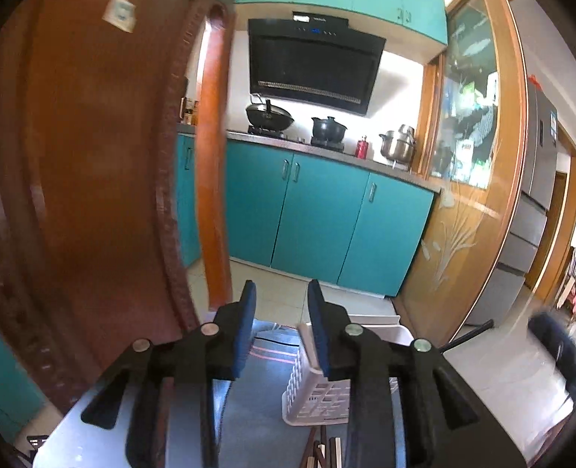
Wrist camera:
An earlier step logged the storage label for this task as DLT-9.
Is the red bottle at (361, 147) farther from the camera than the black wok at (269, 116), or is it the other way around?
Farther: the red bottle
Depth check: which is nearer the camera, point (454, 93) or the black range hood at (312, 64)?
It's point (454, 93).
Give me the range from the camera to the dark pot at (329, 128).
It's roughly 1.29 m from the lens.
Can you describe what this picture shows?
A black gripper reaches over a white container in the foreground, while teal cabinets, a counter with pots and a black range hood stand behind it.
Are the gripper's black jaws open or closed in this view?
The gripper is open, with a gap between its two jaws.
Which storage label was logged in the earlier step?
The storage label logged was DLT-9.
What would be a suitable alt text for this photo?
Wrist-camera view of a kitchen with teal cabinets, cookware on the counter and a black gripper in the foreground.
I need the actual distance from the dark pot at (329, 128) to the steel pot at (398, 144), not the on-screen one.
The distance is about 0.51 m.
